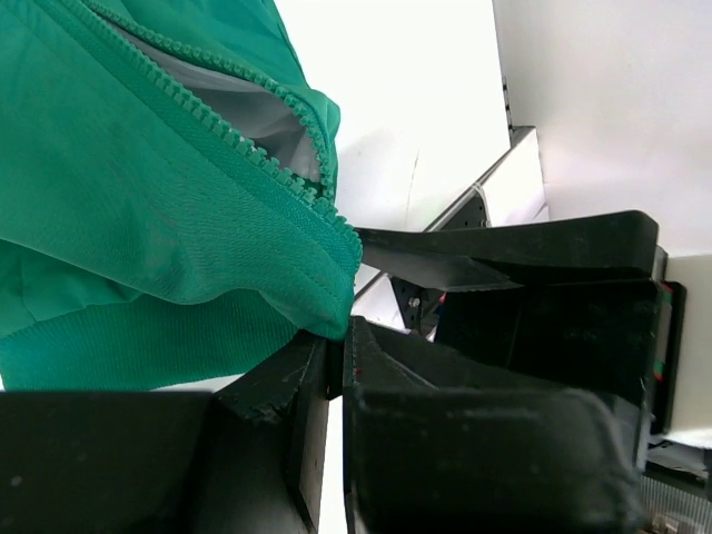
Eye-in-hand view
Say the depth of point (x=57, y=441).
Roughly 3.2 cm
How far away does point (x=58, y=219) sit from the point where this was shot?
Roughly 13.2 cm
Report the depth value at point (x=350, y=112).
Roughly 38.8 cm
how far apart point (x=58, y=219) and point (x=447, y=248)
Roughly 12.9 cm
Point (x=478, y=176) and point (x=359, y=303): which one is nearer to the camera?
Point (x=359, y=303)
